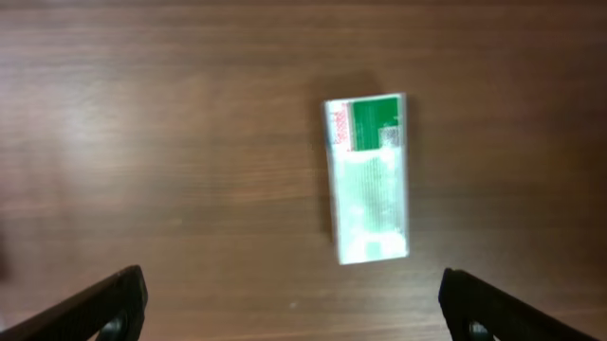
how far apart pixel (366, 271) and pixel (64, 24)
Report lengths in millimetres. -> 305 millimetres.
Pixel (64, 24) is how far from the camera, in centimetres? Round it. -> 22 centimetres.
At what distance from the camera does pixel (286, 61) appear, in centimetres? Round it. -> 24 centimetres.
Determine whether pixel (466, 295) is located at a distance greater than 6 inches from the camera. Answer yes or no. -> No.
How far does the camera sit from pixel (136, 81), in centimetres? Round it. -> 23 centimetres.
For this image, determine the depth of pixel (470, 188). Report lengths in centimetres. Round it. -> 26 centimetres.
